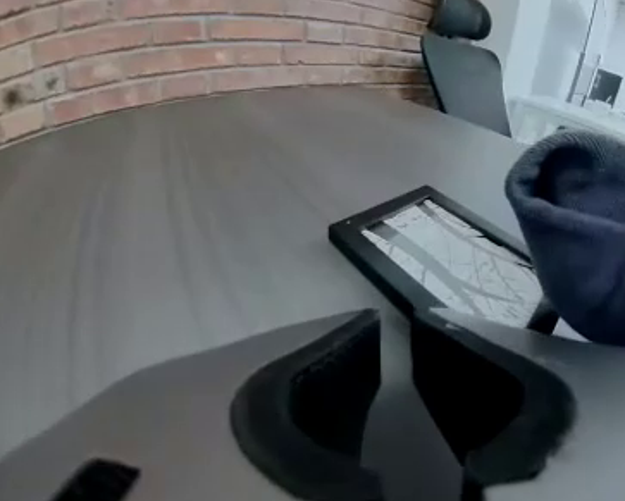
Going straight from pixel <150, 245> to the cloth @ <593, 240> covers 0.26 m.
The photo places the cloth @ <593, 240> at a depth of 0.06 m.
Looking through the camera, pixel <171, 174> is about 0.28 m away.
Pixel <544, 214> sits 0.06 m from the camera.
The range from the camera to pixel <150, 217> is 0.22 m.
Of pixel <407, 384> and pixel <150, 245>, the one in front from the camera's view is pixel <407, 384>.
